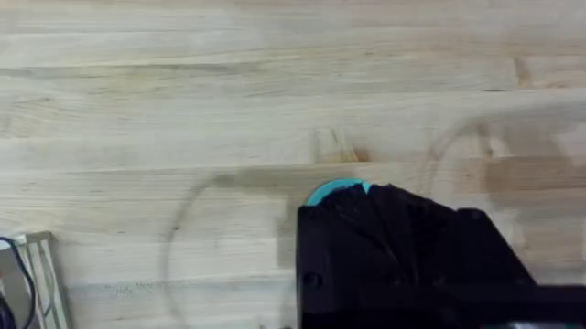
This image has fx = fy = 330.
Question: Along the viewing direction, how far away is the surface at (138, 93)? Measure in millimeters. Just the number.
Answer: 431

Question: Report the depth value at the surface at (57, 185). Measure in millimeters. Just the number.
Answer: 416

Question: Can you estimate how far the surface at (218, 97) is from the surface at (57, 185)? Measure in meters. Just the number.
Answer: 0.228

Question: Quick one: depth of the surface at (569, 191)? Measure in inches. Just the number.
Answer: 17.4

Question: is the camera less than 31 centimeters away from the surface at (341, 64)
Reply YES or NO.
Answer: NO

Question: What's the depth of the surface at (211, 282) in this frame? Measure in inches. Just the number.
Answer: 16.2

